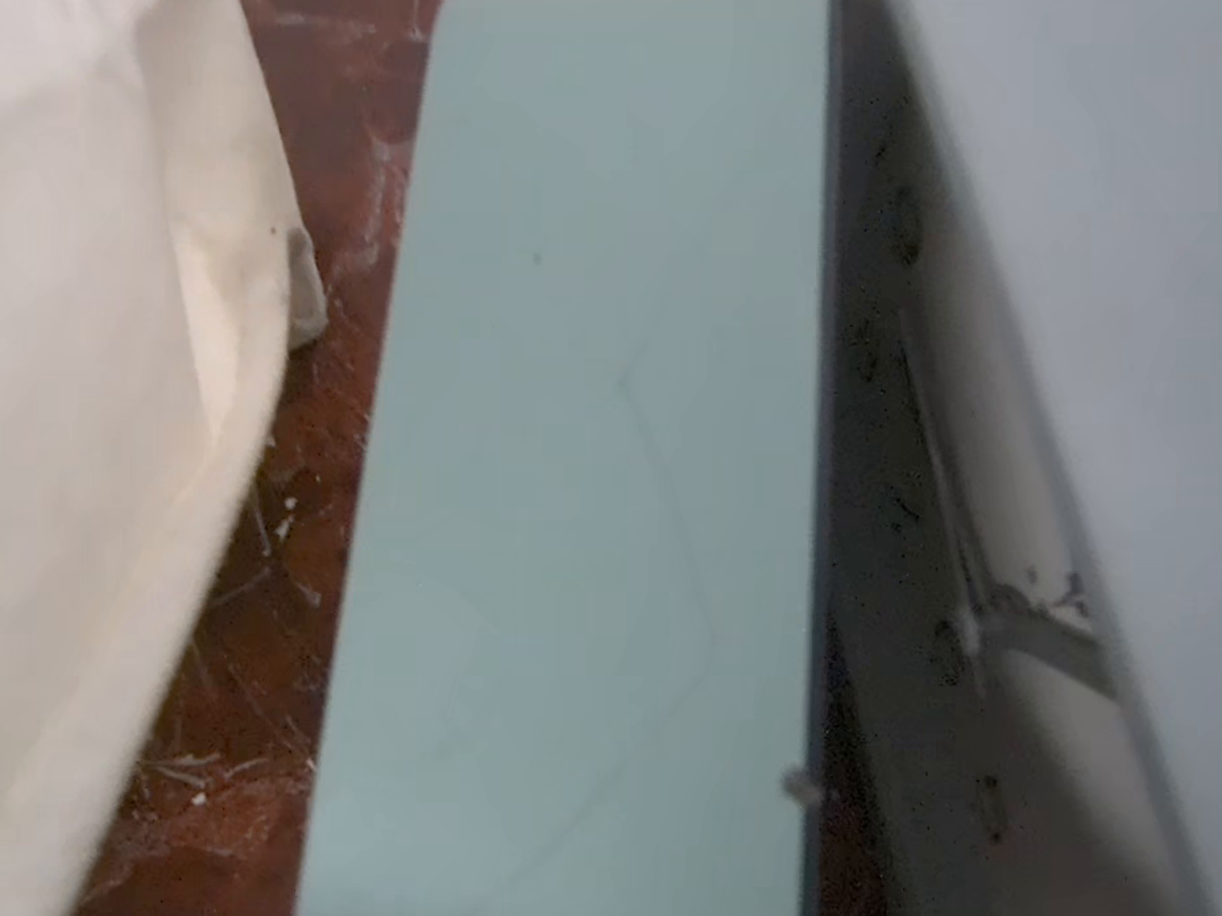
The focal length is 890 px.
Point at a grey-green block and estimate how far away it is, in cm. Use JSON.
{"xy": [581, 389], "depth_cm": 8.4}
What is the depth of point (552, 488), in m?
0.081
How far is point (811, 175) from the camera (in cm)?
8.5
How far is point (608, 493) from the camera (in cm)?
8.0
